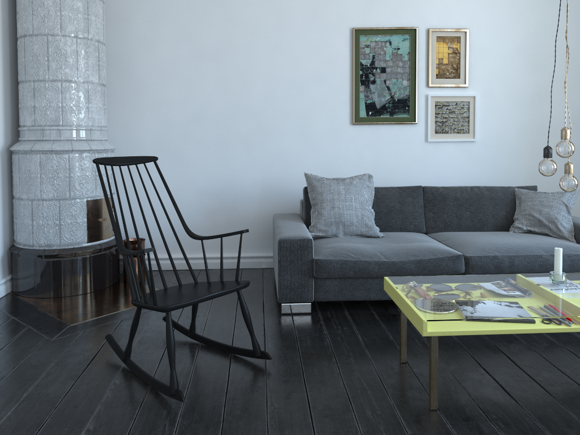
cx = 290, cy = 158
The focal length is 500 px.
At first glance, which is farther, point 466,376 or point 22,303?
point 22,303

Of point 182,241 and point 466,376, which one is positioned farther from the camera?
point 182,241

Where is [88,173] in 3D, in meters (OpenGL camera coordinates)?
(-1.44, -0.11, -3.55)

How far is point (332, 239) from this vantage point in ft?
11.5

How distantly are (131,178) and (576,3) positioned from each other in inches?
157

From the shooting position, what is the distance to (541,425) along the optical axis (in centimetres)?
191

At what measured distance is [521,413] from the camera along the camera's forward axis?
1995 millimetres

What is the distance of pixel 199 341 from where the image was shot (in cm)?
268

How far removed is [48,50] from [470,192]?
10.8ft

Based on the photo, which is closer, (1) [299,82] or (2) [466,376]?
(2) [466,376]

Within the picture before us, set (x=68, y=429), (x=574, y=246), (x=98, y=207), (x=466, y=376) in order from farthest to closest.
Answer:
(x=98, y=207)
(x=574, y=246)
(x=466, y=376)
(x=68, y=429)

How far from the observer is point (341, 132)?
4242mm

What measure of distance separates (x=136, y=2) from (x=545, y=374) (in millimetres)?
3785

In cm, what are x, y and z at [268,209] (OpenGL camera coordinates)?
(-18, -43, -423)

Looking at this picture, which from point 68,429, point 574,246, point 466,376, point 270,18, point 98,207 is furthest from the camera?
point 270,18

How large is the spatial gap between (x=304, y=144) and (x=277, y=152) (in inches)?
9.3

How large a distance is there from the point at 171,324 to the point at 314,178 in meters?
1.81

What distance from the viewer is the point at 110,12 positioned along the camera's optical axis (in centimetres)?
408

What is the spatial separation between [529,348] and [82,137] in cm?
311

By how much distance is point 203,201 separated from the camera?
419 centimetres

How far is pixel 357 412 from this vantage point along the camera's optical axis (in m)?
2.01

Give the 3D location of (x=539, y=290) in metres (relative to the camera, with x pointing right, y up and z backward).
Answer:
(4.91, -2.60, -9.81)

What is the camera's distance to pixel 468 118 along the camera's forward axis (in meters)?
4.30
